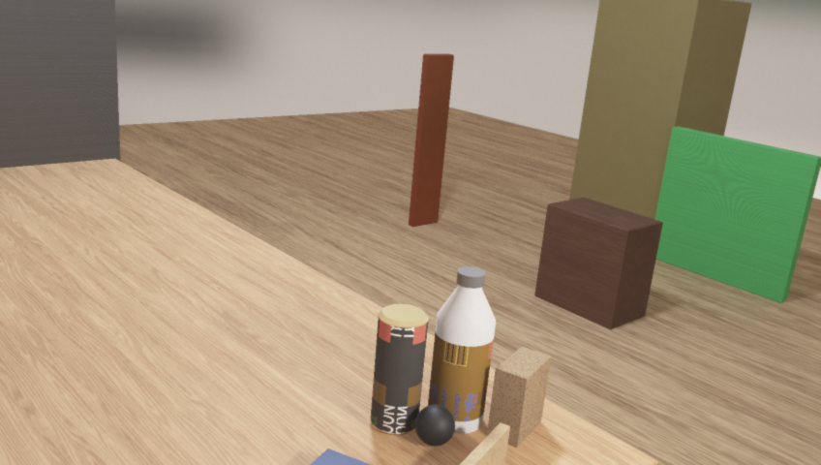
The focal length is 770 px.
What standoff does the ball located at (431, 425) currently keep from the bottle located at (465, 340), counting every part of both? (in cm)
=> 0.6
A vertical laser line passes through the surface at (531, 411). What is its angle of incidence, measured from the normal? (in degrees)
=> 90
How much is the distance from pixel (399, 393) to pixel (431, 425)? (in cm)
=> 4.7
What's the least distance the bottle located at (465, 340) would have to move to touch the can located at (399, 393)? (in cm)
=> 1.3
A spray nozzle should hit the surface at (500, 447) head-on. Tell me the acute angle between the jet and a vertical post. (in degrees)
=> 90
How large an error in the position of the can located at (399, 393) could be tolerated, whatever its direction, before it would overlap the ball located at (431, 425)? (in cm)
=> 0.5
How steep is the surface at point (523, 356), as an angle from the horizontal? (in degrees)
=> 0
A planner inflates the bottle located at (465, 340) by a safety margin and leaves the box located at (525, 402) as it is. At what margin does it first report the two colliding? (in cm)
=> 1.3
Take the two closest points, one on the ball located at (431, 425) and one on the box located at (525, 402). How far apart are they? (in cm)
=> 4.1
